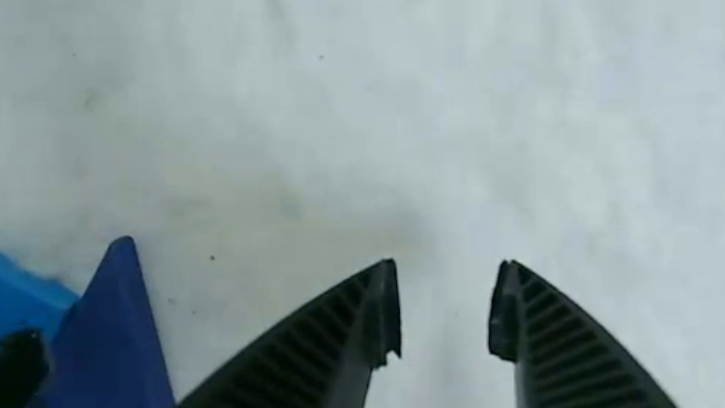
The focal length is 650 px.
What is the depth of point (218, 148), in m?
0.153
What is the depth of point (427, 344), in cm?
15.4
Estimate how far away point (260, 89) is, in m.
0.150
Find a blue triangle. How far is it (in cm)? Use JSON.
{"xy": [106, 395], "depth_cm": 15.6}
